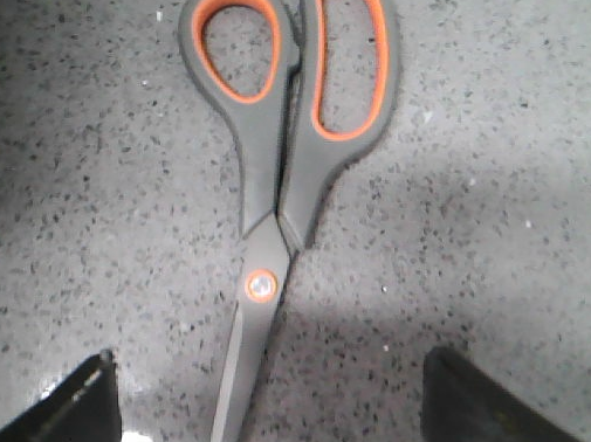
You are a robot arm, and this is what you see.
Compared with the fingertips, the scissors sits off to the side by 0.4 cm to the right.
For the fingertips to be even with the scissors, the arm must advance 8.8 cm.
The vertical component of the scissors's offset from the gripper axis, in the wrist image, is 1.3 cm up.
